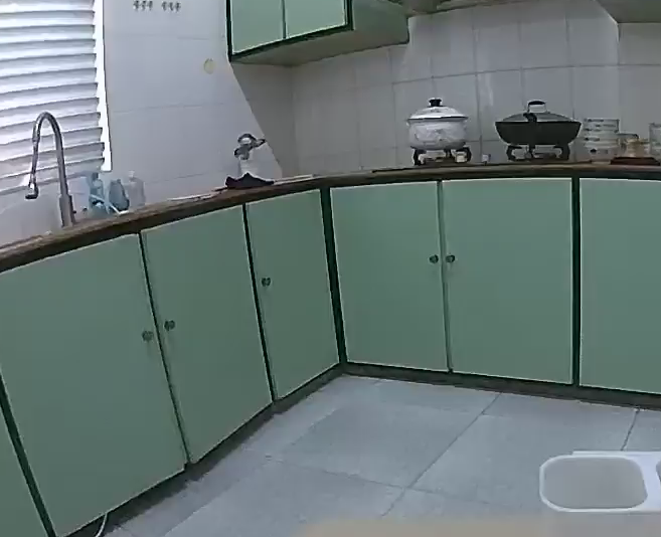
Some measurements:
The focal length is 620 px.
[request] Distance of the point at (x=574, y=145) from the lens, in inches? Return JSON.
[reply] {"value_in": 81.7}
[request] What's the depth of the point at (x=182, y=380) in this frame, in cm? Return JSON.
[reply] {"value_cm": 174.7}
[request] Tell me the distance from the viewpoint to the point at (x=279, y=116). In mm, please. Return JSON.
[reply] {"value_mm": 2965}
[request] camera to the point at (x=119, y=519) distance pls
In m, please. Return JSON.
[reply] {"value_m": 1.591}
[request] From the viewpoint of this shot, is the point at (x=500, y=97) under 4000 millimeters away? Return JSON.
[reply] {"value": true}
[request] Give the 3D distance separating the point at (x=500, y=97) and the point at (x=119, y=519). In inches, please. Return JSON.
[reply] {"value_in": 82.3}
